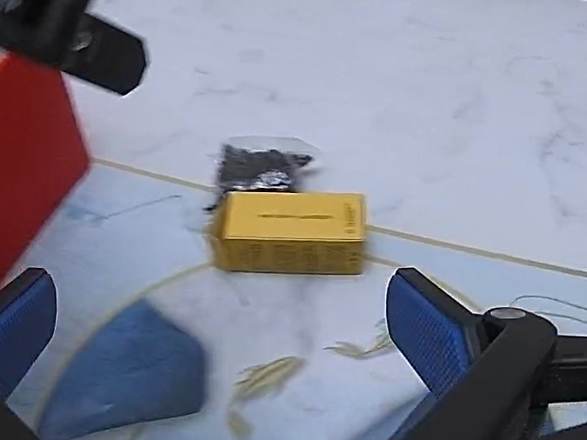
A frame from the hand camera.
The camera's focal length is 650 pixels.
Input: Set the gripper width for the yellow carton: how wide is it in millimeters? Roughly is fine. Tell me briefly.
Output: Probably around 41 millimetres.
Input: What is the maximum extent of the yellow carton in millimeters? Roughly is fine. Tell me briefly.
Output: 75 millimetres, roughly.
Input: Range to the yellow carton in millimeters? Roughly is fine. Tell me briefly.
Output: That's 315 millimetres.
